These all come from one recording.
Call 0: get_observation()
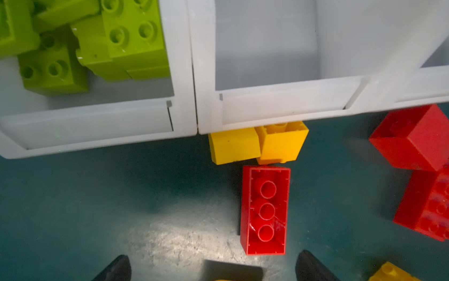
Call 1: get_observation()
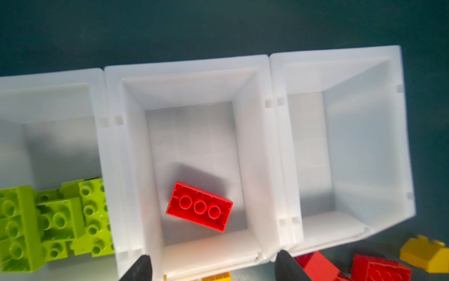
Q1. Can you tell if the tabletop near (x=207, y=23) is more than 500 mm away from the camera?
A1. No.

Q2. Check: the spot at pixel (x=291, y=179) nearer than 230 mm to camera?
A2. Yes.

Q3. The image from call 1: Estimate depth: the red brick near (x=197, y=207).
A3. ~174 mm.

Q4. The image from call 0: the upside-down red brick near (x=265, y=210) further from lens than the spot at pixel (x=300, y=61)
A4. No.

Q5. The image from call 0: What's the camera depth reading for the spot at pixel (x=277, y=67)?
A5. ~160 mm.

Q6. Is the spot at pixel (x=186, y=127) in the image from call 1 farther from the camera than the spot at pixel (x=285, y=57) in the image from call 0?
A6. Yes.

